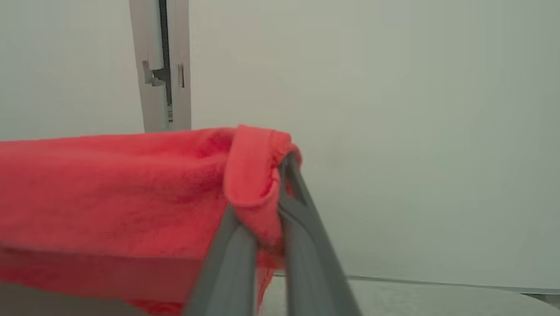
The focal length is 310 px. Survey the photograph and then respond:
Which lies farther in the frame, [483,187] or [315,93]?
[483,187]

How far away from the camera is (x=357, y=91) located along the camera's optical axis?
48.4 centimetres

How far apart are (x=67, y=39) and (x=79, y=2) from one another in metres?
0.060

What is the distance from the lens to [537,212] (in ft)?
2.057

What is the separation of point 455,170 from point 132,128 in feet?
1.852

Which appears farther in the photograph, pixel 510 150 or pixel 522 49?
pixel 510 150

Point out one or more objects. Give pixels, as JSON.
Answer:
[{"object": "garment", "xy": [47, 190]}]

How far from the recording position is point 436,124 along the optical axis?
1.704 ft

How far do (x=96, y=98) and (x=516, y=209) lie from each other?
2.580 feet

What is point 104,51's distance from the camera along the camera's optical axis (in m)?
0.435

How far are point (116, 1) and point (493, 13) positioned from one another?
0.534m

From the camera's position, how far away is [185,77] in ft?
1.514

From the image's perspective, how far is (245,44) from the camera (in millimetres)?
440

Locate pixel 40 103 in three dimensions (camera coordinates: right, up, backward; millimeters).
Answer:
(-394, 89, -472)

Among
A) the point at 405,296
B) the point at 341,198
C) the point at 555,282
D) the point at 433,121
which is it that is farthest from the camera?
the point at 555,282

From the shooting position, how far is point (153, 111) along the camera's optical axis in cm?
48.8

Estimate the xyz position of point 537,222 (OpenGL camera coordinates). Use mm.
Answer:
(507, -127, -640)

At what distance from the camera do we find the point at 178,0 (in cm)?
40.4
